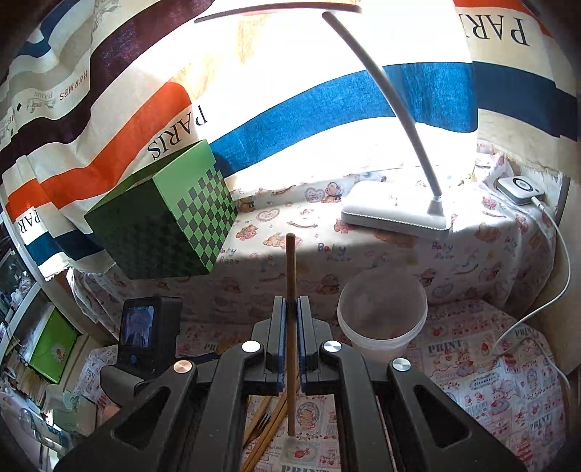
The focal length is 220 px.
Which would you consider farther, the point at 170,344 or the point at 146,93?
the point at 146,93

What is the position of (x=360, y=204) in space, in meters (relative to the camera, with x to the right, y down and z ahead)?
(0.080, -0.046, 0.245)

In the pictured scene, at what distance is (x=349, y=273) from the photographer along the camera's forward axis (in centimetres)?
25.7

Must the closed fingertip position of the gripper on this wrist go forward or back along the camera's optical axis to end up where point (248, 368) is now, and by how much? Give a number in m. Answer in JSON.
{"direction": "back", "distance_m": 0.059}

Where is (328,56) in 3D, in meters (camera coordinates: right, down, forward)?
(0.044, -0.219, 0.188)

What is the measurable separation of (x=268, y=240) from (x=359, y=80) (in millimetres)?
228

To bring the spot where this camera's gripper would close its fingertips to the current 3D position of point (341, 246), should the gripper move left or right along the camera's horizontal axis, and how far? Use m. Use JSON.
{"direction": "right", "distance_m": 0.054}

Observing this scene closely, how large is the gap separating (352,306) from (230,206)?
0.738 ft

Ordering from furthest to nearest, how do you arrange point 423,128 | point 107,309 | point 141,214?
point 107,309 → point 141,214 → point 423,128

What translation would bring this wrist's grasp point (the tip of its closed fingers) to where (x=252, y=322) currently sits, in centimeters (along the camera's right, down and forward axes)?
(-6.4, 9.3, 22.3)

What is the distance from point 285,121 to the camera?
262 mm

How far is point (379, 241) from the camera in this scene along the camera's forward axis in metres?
0.226

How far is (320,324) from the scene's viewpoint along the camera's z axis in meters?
0.095

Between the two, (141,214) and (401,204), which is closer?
(141,214)

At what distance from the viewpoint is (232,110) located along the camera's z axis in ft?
0.882

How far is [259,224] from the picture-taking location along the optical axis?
0.310 m

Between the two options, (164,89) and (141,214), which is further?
(164,89)

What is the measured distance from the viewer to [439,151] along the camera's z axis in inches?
6.56

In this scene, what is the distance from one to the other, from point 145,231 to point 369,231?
0.835ft

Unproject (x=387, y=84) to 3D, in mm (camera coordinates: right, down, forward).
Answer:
(87, -145, 149)

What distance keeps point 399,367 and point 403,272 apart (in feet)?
0.654

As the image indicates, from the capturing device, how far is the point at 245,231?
0.305 meters

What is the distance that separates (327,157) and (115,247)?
0.326 metres

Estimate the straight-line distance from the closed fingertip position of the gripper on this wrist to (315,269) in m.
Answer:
0.133

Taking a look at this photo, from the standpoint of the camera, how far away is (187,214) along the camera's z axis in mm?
224

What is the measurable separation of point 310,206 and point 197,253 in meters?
0.164

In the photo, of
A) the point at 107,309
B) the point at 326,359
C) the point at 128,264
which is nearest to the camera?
the point at 326,359
